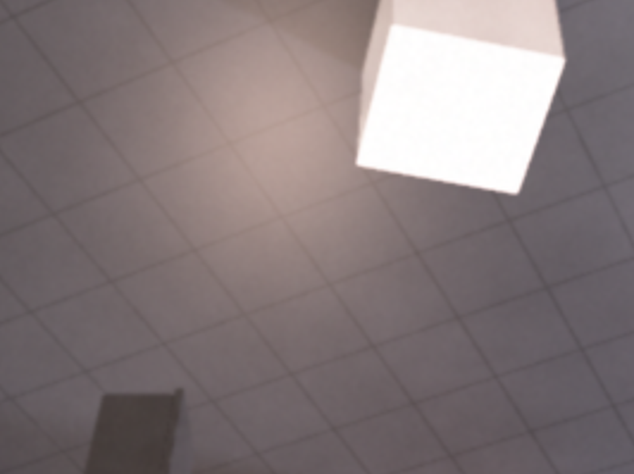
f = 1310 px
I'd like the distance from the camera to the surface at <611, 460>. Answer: roughly 24.0 in
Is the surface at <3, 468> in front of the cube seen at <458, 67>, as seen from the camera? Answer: no
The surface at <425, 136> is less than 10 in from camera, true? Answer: no
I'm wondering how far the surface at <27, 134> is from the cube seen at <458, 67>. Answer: roughly 7.2 in
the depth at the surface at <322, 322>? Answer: roughly 22.1 in
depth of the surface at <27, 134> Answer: roughly 19.8 in
